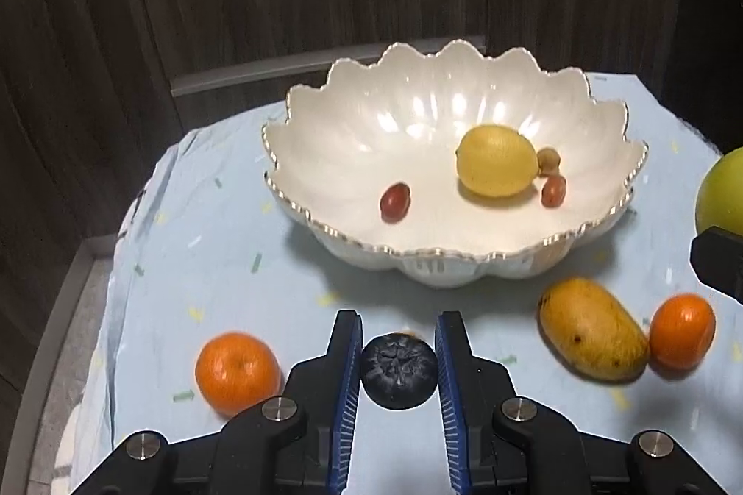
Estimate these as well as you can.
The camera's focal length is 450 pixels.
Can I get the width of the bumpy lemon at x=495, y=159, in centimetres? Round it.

approximately 6 centimetres

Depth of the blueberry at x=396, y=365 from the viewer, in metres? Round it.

approximately 0.11 metres

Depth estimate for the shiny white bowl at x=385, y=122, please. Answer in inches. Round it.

approximately 16 inches

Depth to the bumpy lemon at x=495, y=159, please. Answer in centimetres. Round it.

approximately 32 centimetres

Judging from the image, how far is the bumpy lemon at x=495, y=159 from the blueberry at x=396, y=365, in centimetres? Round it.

approximately 23 centimetres

